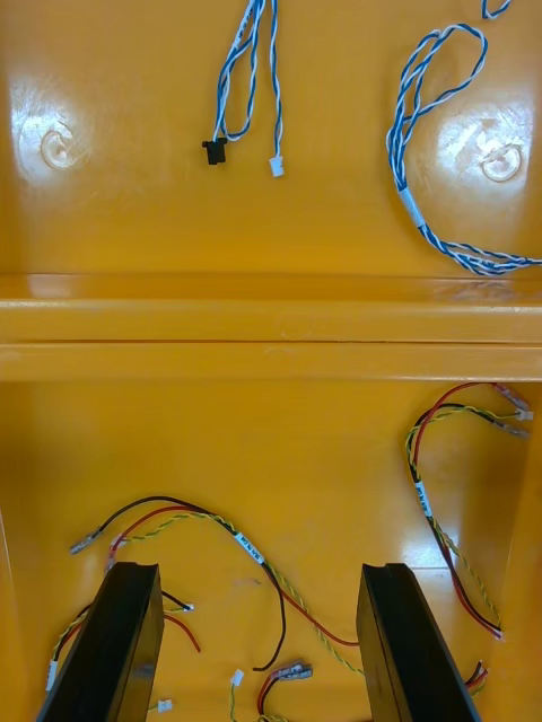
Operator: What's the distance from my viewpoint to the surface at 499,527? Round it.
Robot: Roughly 26cm from the viewpoint.
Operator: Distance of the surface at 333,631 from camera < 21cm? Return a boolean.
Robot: false
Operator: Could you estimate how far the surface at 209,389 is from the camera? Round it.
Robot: Depth: 23cm.
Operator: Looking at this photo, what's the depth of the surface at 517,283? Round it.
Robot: Depth: 22cm.
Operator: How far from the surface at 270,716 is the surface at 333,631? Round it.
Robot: I get 8cm.
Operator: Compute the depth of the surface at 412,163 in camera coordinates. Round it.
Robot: It's 21cm away.
